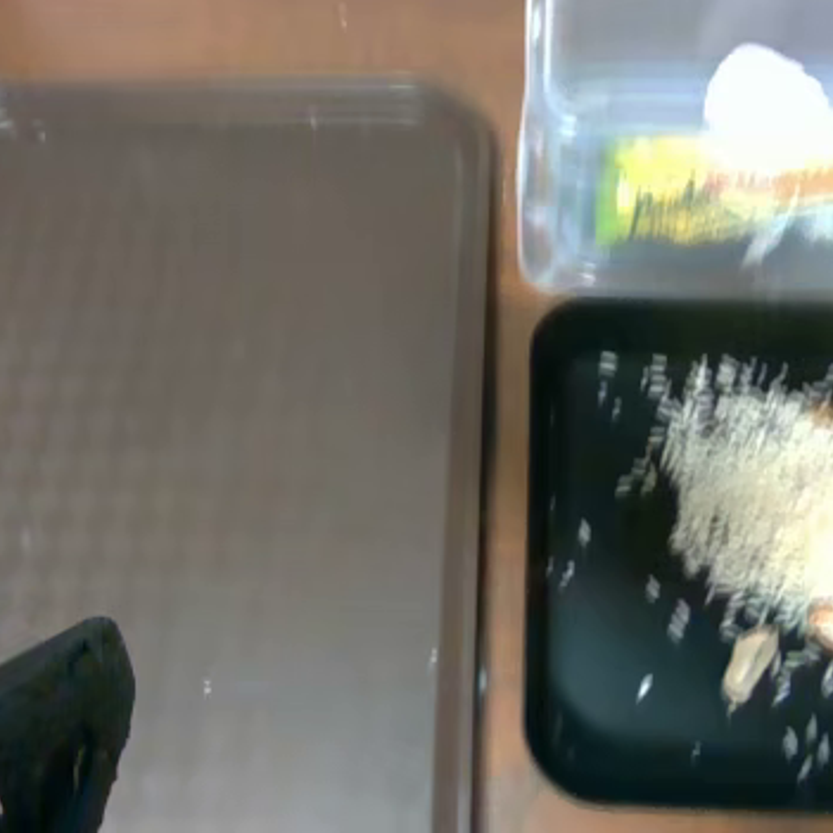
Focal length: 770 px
Input: Please say whether the black tray near (656,748) lies to the right of the robot's hand. Reply YES or NO.
Output: YES
Input: Work out whether, in its camera frame, the gripper shifts up or down to point straight at the black tray near (656,748).
Output: down
